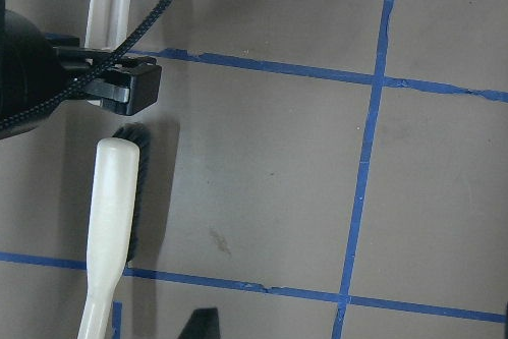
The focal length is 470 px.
Input: Homework: in the wrist camera image, how far above or below the gripper axis is the brush handle near (116, 157)? A rough figure will do.
Output: up by 18 mm
Input: Would the brush handle near (116, 157) remain out ahead of the end effector after it moves 100 mm forward?
Output: yes
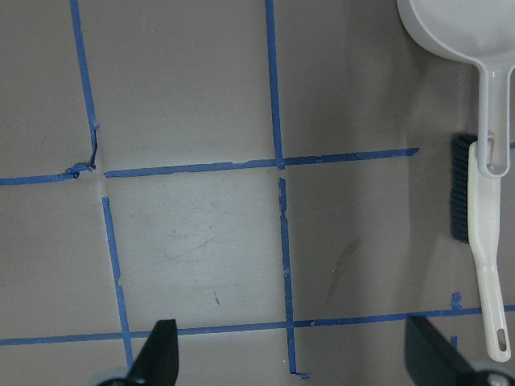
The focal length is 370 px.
Input: Homework: in the wrist camera image, how far above or below the gripper axis is the handle near (494, 78)? A rough figure will do.
Output: up by 156 mm
Input: Would the handle near (494, 78) remain out ahead of the end effector after it moves 200 mm forward?
Output: yes
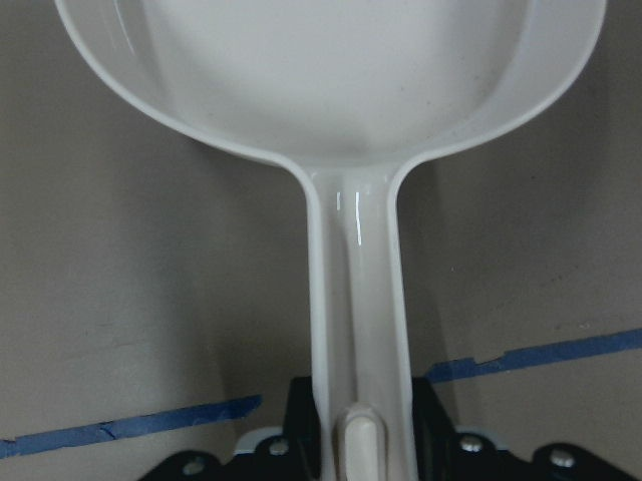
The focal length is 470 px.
Input: Homework: in the wrist camera image, how far above or below the gripper axis is the handle? A rough figure will do.
Output: up by 23 mm
